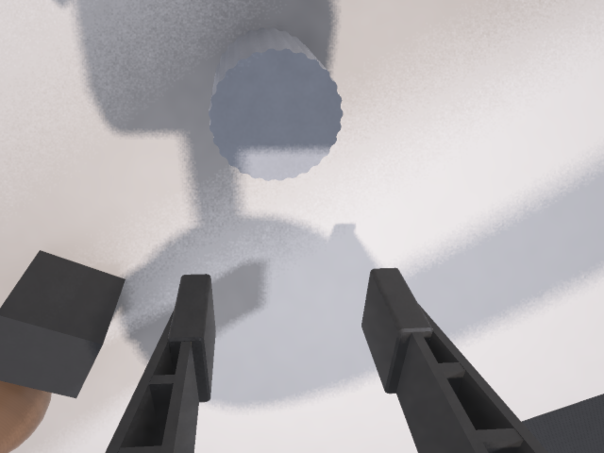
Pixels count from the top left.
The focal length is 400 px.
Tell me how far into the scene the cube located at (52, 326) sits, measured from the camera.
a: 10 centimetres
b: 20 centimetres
a
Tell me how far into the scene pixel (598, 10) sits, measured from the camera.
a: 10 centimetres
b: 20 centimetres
a
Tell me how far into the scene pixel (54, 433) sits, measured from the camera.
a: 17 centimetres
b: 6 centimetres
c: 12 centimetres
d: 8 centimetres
a
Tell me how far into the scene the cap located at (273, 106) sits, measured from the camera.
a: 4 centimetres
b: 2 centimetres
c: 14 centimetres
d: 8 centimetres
d
